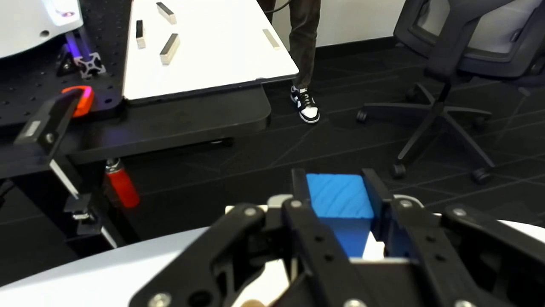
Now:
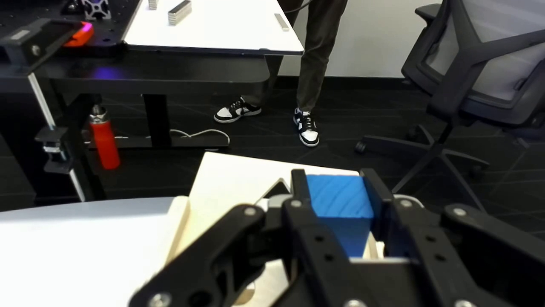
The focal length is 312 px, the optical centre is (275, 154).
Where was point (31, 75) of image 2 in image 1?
[52, 161]
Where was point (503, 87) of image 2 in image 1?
[499, 40]
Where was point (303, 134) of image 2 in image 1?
[303, 111]
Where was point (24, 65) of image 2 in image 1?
[42, 154]
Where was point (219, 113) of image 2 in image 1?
hidden
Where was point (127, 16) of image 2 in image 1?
[120, 65]
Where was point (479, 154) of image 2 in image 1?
[480, 104]
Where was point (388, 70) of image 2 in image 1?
[379, 30]
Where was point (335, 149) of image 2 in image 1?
[336, 123]
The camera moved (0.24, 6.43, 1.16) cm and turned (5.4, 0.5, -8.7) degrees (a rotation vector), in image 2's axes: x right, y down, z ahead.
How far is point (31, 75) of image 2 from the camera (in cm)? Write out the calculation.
Same point in image 1: (52, 161)
Lens distortion: small
Corrected for the turn = (52, 161) rotated by (-5.4, -0.5, 8.7) degrees = (47, 156)
Disparity in y = 156 − 75 = 81 px
Pixels from centre = 156 − 154 = 2 px
Depth = (focal length × move down − pixels from centre × move ahead) / disparity = (312 × 6.43 − 2 × 1.16) / 81 = (2006.16 − 2.32) / 81 = 2003.84 / 81 = 24.7 cm
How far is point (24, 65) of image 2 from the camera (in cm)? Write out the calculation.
Same point in image 1: (42, 154)
Lens distortion: small
Corrected for the turn = (42, 154) rotated by (-5.4, -0.5, 8.7) degrees = (38, 148)
Disparity in y = 148 − 65 = 83 px
Pixels from centre = 148 − 154 = -6 px
Depth = (focal length × move down − pixels from centre × move ahead) / disparity = (312 × 6.43 − (-6) × 1.16) / 83 = (2006.16 − (-6.96)) / 83 = 2013.12 / 83 = 24.3 cm
